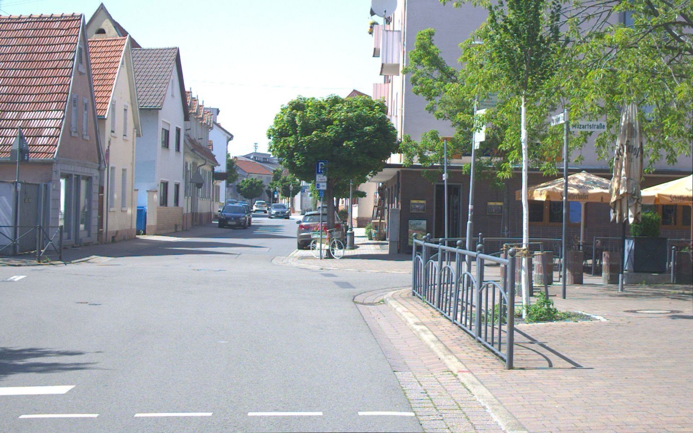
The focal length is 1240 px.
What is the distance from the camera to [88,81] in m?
40.4

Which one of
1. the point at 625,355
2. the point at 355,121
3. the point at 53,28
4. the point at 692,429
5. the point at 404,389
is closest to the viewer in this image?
the point at 692,429

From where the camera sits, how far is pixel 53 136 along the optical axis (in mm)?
37966

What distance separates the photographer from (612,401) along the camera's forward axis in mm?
9052

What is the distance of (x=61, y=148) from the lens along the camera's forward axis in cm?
3752

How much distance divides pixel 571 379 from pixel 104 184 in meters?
34.8

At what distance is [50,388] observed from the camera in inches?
393

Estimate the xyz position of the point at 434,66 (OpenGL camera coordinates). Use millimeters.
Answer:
(2927, 4729, -40381)

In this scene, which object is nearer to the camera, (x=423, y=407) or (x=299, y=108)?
(x=423, y=407)

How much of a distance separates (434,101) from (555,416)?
106ft

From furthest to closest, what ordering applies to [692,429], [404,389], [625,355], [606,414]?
[625,355] > [404,389] > [606,414] > [692,429]

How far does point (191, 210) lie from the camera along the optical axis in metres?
64.2

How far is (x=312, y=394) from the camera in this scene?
9515 millimetres

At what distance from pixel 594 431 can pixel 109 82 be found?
39.9 m

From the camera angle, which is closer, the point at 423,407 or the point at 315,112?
the point at 423,407

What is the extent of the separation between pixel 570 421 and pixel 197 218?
199 ft

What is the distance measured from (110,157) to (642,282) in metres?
24.9

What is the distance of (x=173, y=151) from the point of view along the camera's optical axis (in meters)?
58.4

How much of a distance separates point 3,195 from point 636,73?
18852mm

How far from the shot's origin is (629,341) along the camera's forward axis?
12.9 meters

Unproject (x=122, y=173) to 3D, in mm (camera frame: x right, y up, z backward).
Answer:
(-8397, 1442, -46930)

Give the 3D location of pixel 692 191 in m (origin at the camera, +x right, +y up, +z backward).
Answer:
(9.40, 0.56, -33.34)
